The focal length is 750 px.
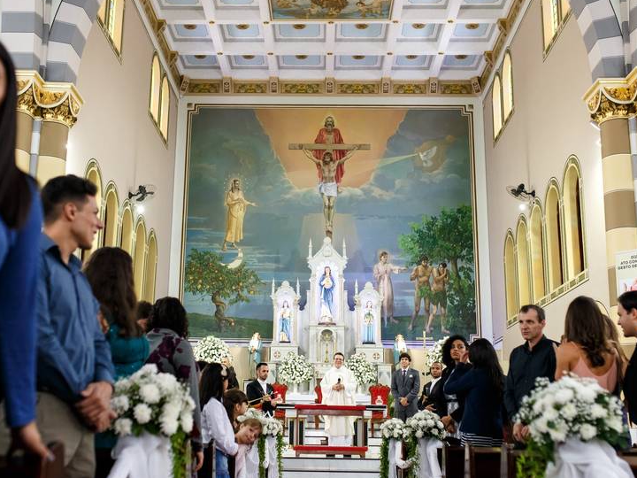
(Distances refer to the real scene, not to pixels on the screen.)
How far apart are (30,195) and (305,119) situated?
1776 centimetres

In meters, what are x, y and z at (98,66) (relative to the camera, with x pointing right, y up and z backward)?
(-3.73, 2.92, -12.68)

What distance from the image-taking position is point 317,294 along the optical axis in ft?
57.4

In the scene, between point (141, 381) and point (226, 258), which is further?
point (226, 258)

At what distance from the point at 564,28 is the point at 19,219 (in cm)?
1243

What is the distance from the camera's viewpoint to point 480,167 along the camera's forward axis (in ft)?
61.6

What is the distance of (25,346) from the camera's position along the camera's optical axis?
178cm

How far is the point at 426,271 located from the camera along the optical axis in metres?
18.1

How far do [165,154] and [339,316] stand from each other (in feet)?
18.5

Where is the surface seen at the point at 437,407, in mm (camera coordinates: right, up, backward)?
(1146, -1625, -7262)

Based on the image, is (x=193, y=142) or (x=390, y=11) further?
(x=193, y=142)

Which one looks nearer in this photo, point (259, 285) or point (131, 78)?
point (131, 78)

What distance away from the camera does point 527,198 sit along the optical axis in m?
14.8

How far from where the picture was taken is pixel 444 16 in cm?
1647

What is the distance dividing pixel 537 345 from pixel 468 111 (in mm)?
14995

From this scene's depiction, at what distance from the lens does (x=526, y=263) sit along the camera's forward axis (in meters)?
15.6

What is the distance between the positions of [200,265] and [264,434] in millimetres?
11199

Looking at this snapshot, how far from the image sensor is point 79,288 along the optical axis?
262 centimetres

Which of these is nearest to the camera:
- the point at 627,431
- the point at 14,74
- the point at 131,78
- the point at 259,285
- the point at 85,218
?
the point at 14,74

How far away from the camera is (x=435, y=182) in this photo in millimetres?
18825

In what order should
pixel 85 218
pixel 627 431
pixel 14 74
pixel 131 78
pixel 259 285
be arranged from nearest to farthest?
1. pixel 14 74
2. pixel 85 218
3. pixel 627 431
4. pixel 131 78
5. pixel 259 285

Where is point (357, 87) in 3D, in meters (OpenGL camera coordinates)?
(1.01, 3.91, -19.45)

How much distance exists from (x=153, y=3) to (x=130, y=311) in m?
14.1
